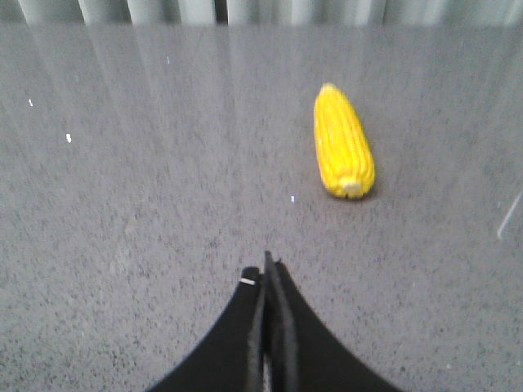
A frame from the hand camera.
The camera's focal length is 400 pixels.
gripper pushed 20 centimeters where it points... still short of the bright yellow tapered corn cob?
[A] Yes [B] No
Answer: A
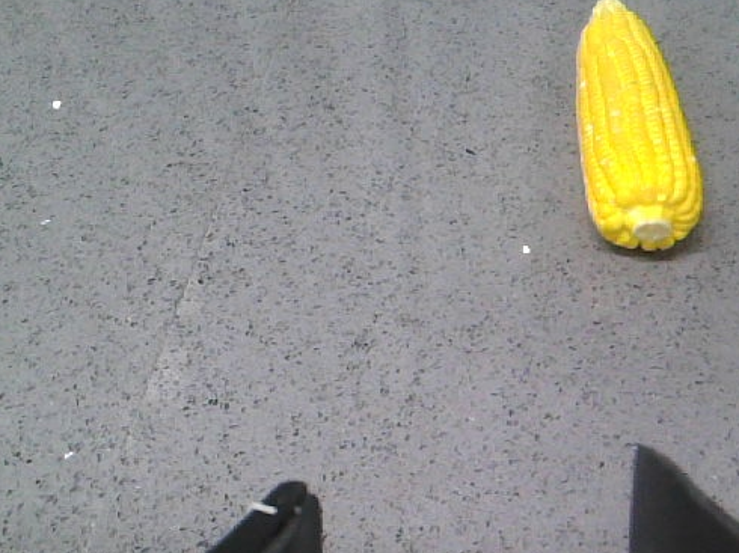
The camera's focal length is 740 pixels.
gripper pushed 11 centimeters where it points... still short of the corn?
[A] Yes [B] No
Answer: A
